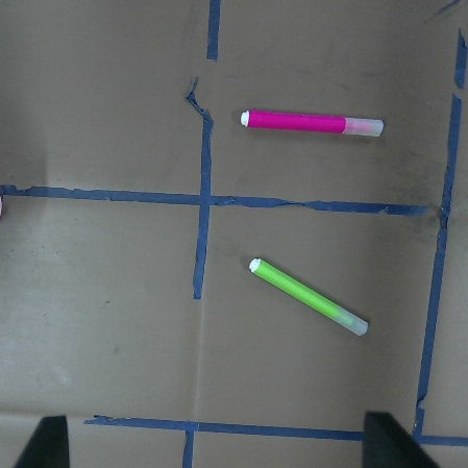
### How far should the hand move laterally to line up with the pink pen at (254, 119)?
Right by 6.1 centimeters

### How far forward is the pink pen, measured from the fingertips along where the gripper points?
About 31.5 centimeters

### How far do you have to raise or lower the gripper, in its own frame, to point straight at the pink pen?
Up by 15.4 centimeters

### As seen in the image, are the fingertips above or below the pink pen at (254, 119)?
Below

